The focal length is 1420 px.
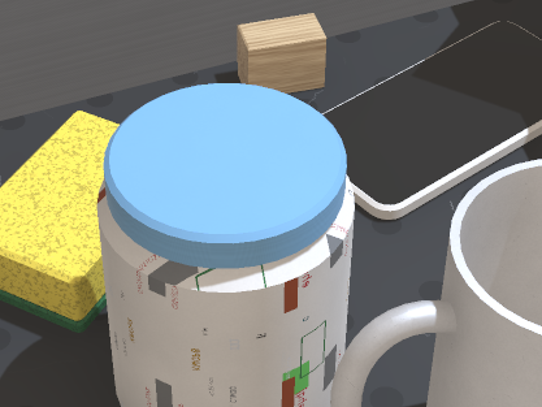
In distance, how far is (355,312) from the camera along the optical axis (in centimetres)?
56.6

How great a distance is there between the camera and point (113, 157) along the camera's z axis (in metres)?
0.460

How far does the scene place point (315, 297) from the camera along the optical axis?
462 millimetres

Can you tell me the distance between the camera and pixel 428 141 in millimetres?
632

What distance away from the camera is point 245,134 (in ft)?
1.538

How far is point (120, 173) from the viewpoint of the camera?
1.490ft

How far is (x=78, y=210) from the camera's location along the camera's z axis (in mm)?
564
